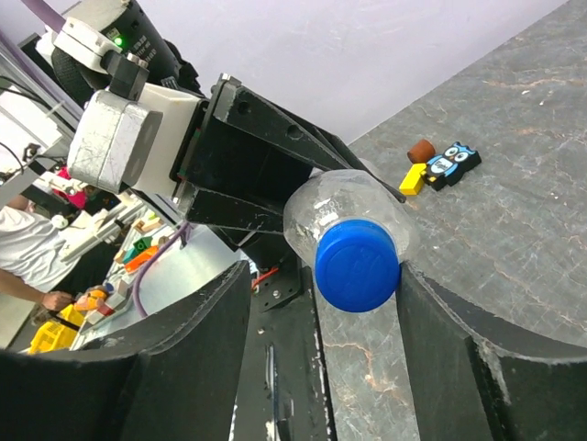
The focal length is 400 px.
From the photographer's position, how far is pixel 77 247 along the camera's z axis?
1376mm

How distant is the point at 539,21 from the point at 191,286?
2.525ft

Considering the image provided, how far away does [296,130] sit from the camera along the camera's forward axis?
0.23 meters

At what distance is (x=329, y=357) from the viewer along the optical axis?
1.383 feet

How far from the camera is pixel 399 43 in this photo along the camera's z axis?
2.429ft

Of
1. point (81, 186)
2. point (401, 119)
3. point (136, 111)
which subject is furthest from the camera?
point (81, 186)

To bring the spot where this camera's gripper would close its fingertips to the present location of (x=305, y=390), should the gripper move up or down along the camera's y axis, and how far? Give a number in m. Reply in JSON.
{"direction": "down", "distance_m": 0.159}

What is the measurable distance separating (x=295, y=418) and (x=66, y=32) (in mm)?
364

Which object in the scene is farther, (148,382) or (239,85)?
(239,85)

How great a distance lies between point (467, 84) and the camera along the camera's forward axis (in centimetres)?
64.3

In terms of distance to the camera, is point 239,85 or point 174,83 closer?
point 239,85

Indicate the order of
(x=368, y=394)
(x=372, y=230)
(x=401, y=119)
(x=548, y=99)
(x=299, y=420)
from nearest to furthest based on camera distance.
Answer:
(x=372, y=230)
(x=368, y=394)
(x=299, y=420)
(x=548, y=99)
(x=401, y=119)

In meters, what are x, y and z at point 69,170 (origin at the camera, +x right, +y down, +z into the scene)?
(-0.098, -0.022, 0.182)

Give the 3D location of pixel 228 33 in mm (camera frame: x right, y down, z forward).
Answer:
(-114, -333, 718)

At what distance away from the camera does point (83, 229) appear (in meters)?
1.39

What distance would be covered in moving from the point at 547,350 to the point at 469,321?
2.3 cm

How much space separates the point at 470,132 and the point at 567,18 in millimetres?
280

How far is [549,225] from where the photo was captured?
0.36 metres

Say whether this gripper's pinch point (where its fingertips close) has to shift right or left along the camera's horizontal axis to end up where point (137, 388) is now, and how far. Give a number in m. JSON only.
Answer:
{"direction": "left", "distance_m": 0.034}

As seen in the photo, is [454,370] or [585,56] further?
[585,56]

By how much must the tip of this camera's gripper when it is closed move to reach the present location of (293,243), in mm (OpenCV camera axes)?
(-11, -6, 51)

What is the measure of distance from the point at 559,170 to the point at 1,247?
169.2 centimetres

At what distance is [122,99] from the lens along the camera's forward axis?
7.15 inches

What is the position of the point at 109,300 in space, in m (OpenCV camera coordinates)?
(-0.371, 0.163, 0.837)

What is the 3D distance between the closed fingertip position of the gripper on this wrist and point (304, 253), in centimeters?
4.1

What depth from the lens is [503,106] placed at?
543 millimetres

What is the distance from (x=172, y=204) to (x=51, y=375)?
0.88m
